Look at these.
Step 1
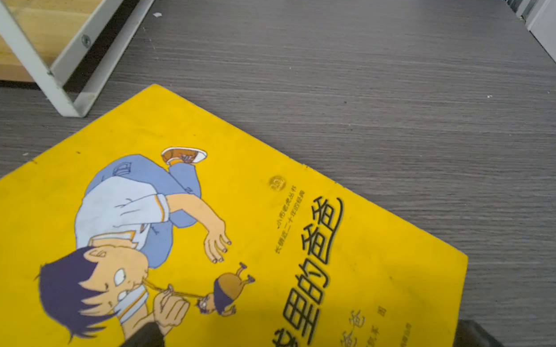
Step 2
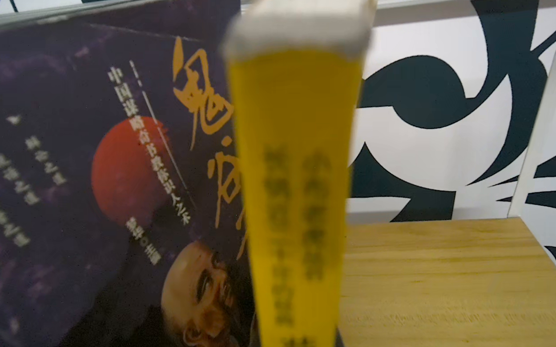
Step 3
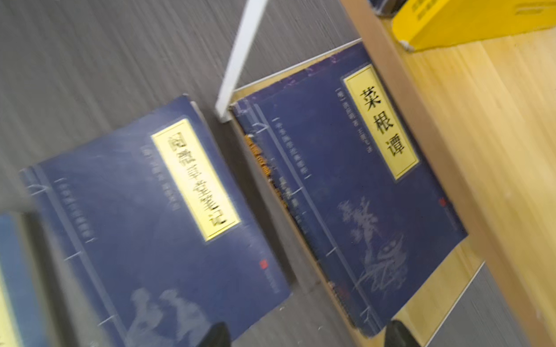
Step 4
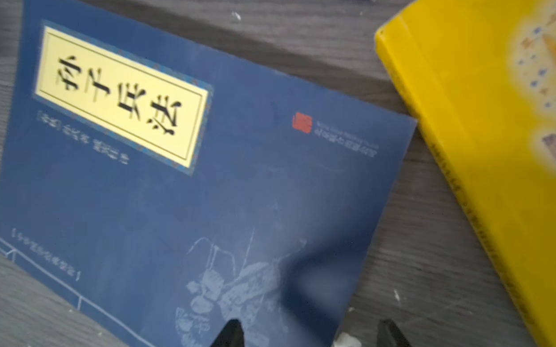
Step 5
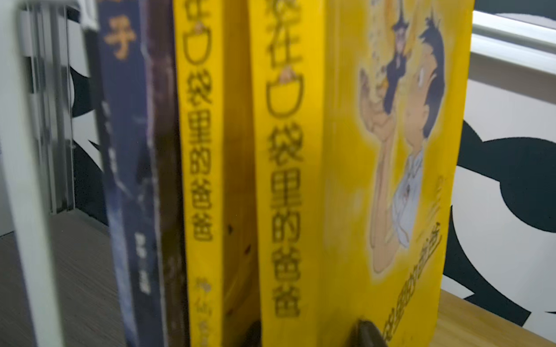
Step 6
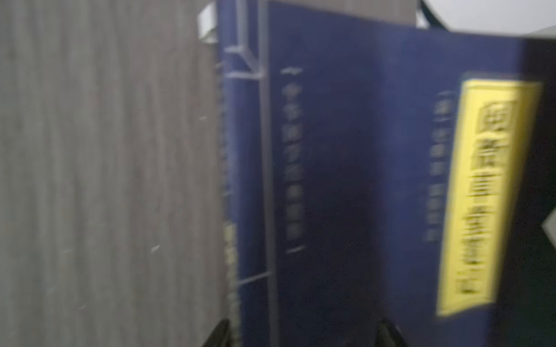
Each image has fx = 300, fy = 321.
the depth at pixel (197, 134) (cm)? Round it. 17 cm
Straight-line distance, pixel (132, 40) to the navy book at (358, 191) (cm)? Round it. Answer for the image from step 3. 24 cm
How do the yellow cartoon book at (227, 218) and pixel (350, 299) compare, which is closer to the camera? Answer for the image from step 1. pixel (350, 299)
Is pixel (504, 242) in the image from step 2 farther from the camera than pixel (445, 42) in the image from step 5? yes
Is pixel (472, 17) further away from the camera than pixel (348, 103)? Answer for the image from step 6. yes
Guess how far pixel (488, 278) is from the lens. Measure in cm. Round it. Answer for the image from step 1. 15 cm
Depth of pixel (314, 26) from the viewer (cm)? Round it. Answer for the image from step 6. 7 cm
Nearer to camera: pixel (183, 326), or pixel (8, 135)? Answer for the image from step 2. pixel (8, 135)
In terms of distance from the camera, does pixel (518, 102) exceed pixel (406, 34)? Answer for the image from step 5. yes
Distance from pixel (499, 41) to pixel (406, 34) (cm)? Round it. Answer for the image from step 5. 21 cm
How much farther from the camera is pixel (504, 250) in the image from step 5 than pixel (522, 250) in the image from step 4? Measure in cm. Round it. 22 cm
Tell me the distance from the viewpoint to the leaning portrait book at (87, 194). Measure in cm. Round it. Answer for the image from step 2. 11 cm
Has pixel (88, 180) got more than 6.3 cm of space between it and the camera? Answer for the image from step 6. yes
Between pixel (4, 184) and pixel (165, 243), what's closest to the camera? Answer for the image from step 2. pixel (4, 184)
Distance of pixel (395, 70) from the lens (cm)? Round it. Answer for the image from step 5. 9 cm
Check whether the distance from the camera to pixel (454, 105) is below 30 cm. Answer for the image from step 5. yes
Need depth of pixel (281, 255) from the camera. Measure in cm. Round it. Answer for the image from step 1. 15 cm
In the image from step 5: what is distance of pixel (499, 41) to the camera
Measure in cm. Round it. 23 cm
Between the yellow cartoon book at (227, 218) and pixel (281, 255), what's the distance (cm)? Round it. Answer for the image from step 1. 3 cm
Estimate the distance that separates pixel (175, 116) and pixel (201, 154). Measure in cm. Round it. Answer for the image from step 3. 3 cm
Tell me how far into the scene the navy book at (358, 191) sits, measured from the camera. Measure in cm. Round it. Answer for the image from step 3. 23 cm
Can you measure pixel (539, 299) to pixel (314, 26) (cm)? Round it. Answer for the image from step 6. 35 cm
